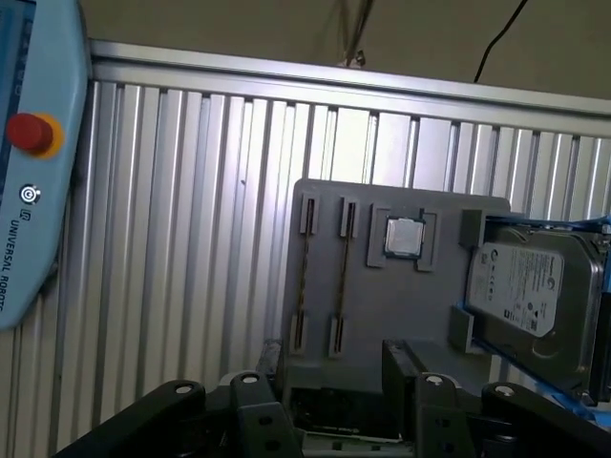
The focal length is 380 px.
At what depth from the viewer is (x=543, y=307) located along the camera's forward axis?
0.828ft

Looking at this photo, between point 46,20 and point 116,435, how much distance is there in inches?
14.00

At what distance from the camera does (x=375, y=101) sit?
354 millimetres

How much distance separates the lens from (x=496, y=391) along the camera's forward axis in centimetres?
10.4

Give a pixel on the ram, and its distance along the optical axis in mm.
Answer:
[304,277], 353 mm

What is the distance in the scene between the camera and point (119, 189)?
0.352 m

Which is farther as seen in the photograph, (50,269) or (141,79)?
(141,79)

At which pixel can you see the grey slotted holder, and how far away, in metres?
(382, 305), 0.358 metres

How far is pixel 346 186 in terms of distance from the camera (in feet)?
1.151

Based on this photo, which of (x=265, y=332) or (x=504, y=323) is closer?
(x=504, y=323)

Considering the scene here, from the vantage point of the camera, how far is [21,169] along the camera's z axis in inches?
12.17

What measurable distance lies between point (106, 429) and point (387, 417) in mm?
278

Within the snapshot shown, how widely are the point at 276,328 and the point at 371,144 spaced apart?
19.8 centimetres

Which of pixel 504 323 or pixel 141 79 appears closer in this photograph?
pixel 504 323

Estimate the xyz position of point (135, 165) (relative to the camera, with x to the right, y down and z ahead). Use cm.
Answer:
(-16.0, -6.3, 35.1)

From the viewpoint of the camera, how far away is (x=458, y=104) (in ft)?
1.174

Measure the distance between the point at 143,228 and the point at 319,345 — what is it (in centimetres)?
20.0

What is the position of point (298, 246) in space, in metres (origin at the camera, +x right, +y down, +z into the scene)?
(-0.007, 0.013, 0.354)

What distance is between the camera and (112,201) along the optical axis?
0.353m
